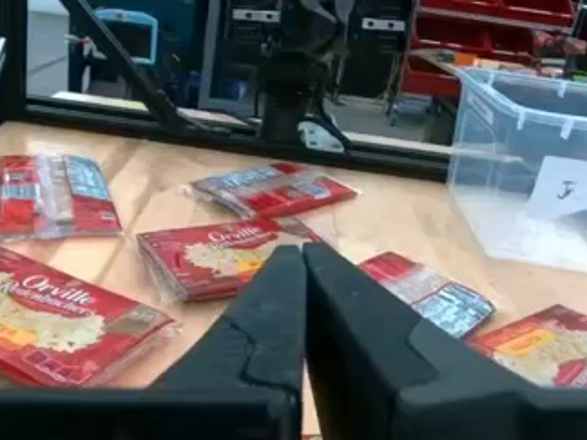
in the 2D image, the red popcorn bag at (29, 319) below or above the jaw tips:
below
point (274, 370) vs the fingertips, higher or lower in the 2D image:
lower
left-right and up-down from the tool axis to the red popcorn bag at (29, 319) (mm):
left by 138 and down by 156
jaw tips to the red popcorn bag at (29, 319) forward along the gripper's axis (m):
0.20
